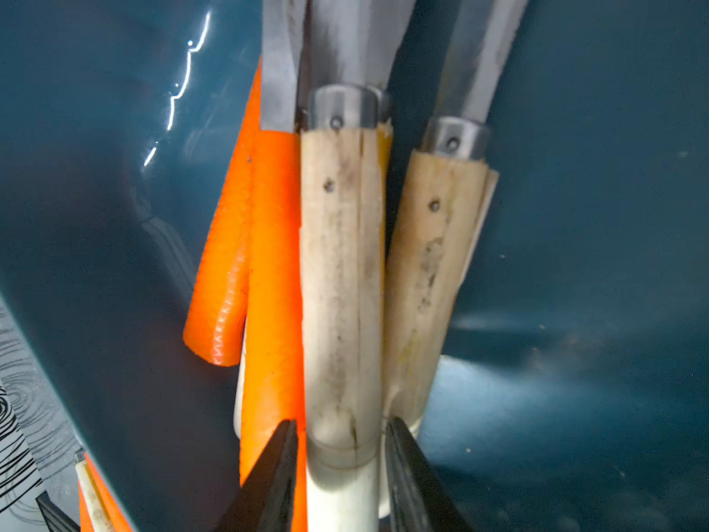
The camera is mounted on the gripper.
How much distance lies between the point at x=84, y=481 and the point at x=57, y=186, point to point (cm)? 34.8 centimeters
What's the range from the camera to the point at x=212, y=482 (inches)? 5.0 inches
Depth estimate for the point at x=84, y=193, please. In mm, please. 131 millimeters
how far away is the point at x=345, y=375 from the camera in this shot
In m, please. 0.077 meters
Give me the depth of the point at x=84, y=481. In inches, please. 12.1 inches
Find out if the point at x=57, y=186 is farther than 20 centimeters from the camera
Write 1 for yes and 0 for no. 0
